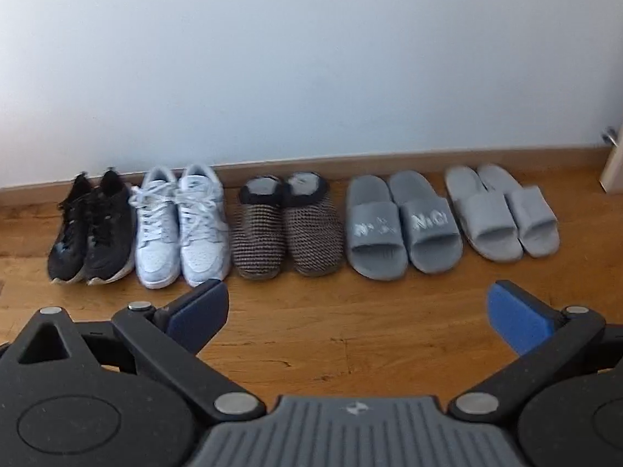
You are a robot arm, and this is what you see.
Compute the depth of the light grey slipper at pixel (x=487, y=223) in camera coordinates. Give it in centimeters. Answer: 73.1cm
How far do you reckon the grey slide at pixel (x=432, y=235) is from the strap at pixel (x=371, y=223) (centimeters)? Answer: 11.0cm
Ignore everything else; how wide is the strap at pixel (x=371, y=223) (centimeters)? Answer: 9.5cm
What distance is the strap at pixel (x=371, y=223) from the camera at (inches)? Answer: 28.2in
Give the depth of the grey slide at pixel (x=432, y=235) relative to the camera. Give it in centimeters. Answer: 70.9cm
